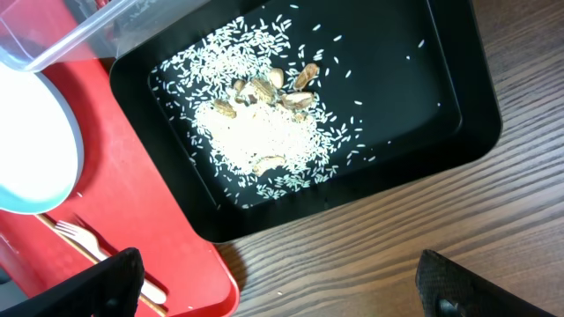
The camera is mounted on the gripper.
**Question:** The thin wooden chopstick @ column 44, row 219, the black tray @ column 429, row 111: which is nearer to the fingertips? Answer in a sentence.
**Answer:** Of the thin wooden chopstick @ column 44, row 219 and the black tray, the one the claw is nearest to is the black tray.

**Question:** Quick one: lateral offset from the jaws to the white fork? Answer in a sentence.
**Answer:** Centering the tool tip on the white fork calls for a sideways translation of 25cm to the left.

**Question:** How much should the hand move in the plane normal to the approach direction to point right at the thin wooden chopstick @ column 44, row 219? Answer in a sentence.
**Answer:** The alignment correction needed for the thin wooden chopstick @ column 44, row 219 in the tool frame is 28cm to the left and 14cm down.

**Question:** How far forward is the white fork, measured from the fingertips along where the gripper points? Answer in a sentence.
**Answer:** The white fork lies ahead of the gripper tips, along the gripper axis, by 20cm.

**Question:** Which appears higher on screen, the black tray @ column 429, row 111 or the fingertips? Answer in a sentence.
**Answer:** In the picture, the black tray @ column 429, row 111 appears higher than the fingertips.

